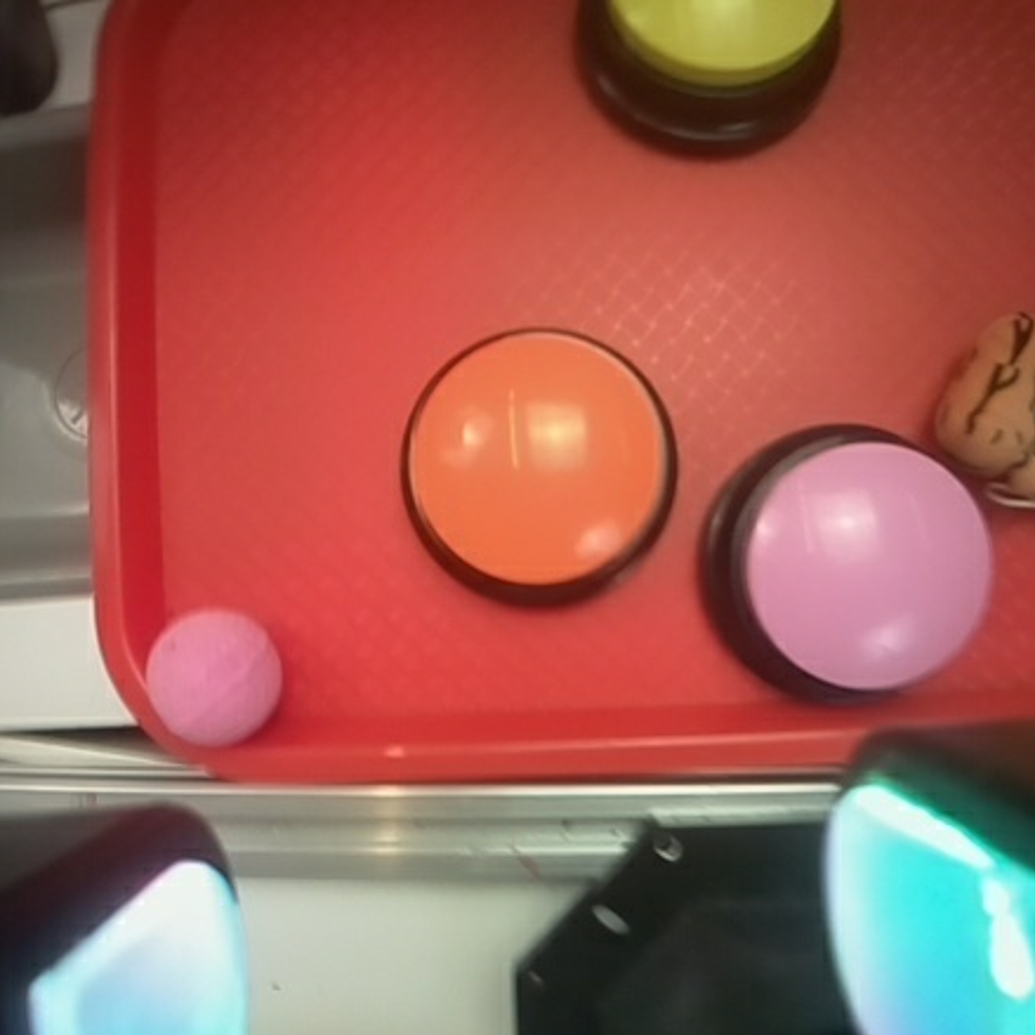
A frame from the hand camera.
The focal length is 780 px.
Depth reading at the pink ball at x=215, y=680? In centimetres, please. About 23.6 centimetres.
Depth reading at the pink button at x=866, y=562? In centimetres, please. About 22.4 centimetres.
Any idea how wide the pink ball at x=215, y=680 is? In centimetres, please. About 4.1 centimetres across.
